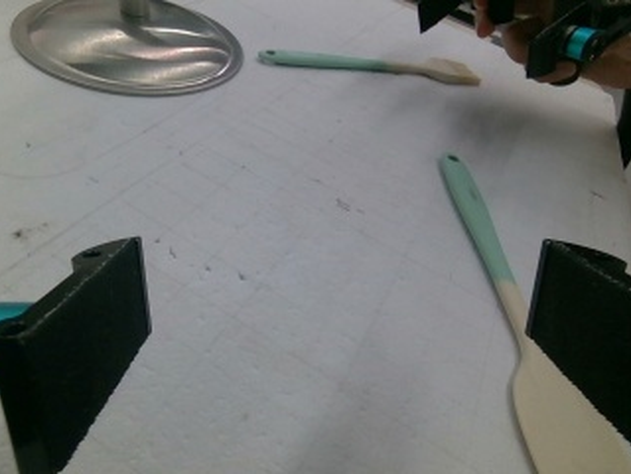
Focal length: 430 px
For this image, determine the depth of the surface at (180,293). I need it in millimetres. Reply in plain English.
Looks like 166 mm.
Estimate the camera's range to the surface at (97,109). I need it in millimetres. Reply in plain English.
About 231 mm from the camera.
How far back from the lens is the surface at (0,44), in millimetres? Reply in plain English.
Roughly 250 mm from the viewpoint.
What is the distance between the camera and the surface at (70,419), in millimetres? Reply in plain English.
Roughly 62 mm from the viewpoint.
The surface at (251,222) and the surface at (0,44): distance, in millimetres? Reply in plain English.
Around 201 mm, point to point.
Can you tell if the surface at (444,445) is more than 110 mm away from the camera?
yes
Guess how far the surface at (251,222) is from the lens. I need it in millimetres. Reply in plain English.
About 203 mm from the camera.
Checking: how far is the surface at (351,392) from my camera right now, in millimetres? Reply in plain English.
Depth: 157 mm.
